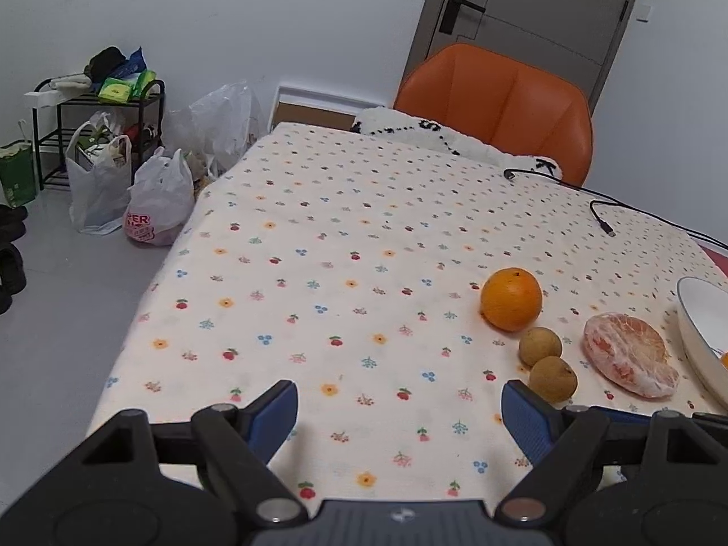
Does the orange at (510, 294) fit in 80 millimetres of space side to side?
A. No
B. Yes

B. Yes

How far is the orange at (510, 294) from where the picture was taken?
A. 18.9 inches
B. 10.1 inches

B. 10.1 inches

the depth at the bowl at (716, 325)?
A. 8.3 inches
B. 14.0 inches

B. 14.0 inches

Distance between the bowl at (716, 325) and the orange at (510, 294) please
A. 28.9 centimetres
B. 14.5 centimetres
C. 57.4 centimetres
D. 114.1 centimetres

A. 28.9 centimetres

